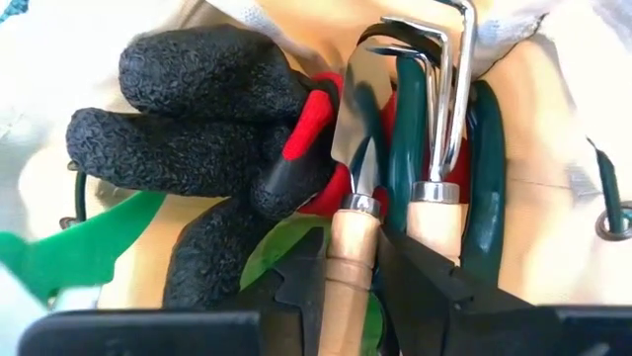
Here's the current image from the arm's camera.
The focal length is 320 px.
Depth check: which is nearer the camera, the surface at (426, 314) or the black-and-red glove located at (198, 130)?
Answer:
The surface at (426, 314).
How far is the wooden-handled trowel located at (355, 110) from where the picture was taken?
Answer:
~105 mm.
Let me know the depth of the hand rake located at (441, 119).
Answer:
~100 mm.
